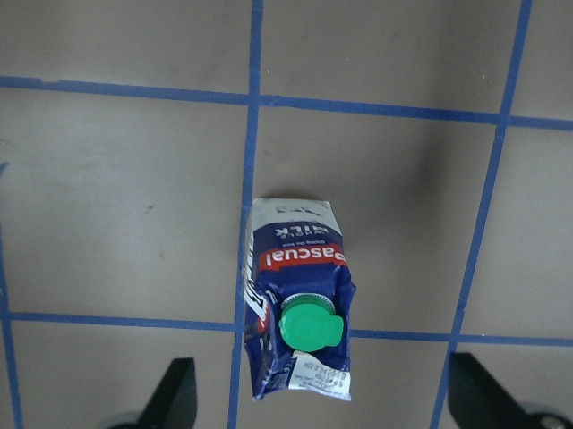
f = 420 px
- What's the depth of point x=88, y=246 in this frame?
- 0.417m
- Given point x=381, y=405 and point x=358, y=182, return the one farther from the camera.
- point x=381, y=405
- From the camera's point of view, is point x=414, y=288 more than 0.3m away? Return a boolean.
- true
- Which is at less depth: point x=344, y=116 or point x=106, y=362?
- point x=344, y=116
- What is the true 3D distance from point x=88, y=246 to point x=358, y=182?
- 0.276m
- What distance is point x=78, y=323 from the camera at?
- 0.441m
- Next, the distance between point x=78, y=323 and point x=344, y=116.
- 0.349m
